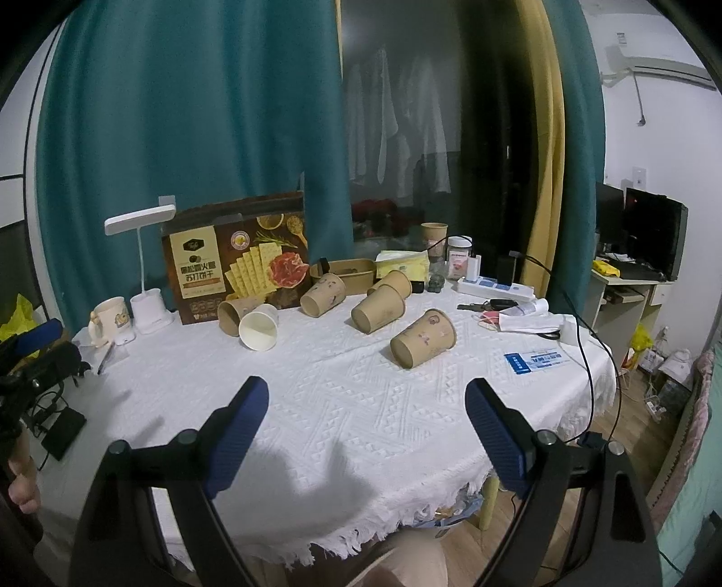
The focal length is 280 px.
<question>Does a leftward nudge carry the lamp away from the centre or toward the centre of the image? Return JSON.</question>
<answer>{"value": "away from the centre"}</answer>
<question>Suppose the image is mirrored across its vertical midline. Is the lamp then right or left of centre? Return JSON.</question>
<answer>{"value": "right"}</answer>
